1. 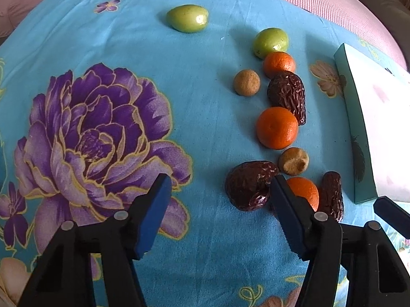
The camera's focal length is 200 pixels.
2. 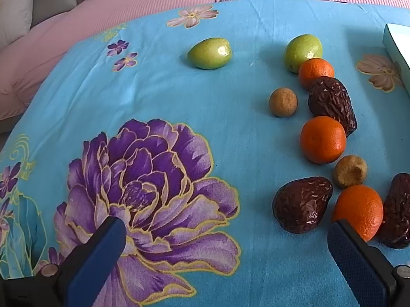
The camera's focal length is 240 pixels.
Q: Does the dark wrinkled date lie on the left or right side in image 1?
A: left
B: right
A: B
